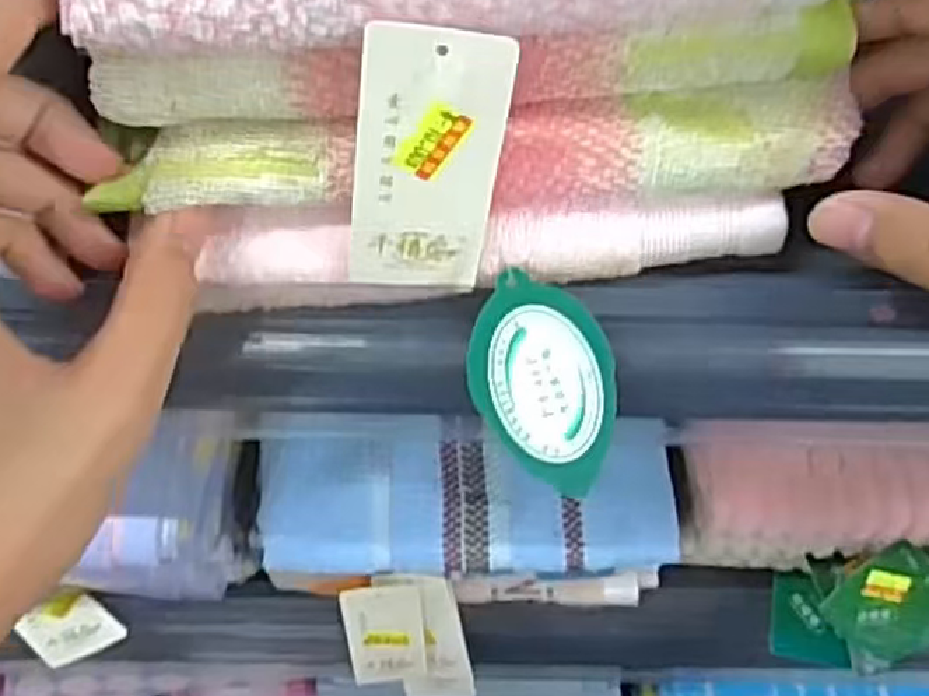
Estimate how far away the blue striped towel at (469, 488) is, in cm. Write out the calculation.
Endpoints: (259, 499), (676, 499)
Real span ≈ 18.0 cm
Apparent span = 676 − 259 = 417 px
Focal length ≈ 1000 px
Depth = focal length × real span ÷ apparent span = 1000 × 18.0 ÷ 417 = 43.2 cm
